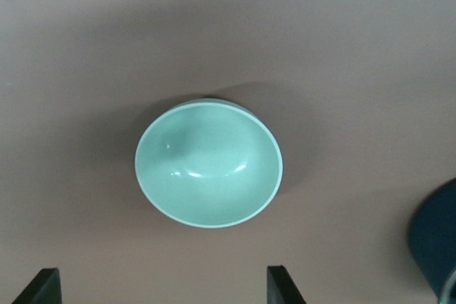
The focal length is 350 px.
### hmm, the green bowl at pixel x=208, y=160... left of my hand or right?
right

### Report the distance the green bowl at pixel x=208, y=160 lies ahead of the fingertips along the gripper's heading.
21.7 cm

